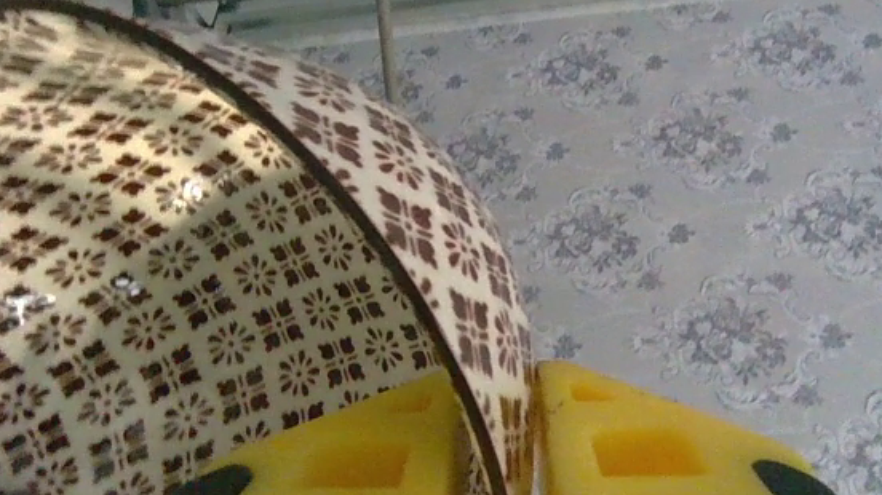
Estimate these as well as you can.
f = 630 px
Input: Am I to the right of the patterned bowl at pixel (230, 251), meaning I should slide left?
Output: Yes
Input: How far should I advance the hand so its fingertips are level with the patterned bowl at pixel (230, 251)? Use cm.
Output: 3.6 cm
